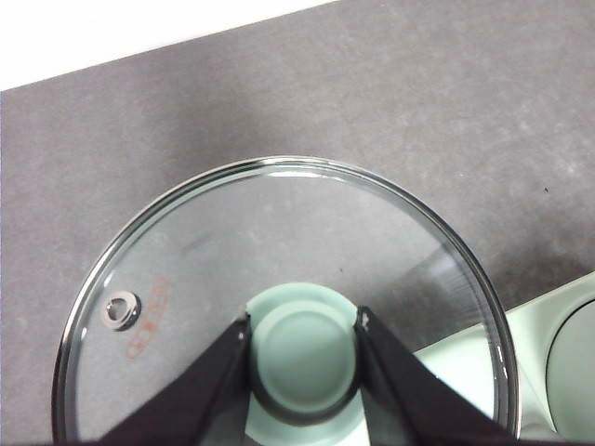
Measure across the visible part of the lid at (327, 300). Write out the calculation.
True span: about 14.8 cm
Edge pixels: (78, 297), (499, 303)
Span in the image = sqrt((499 - 78)^2 + (303 - 297)^2) = 421 px
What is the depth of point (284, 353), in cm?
10.4
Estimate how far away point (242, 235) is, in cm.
35.6
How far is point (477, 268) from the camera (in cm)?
16.0
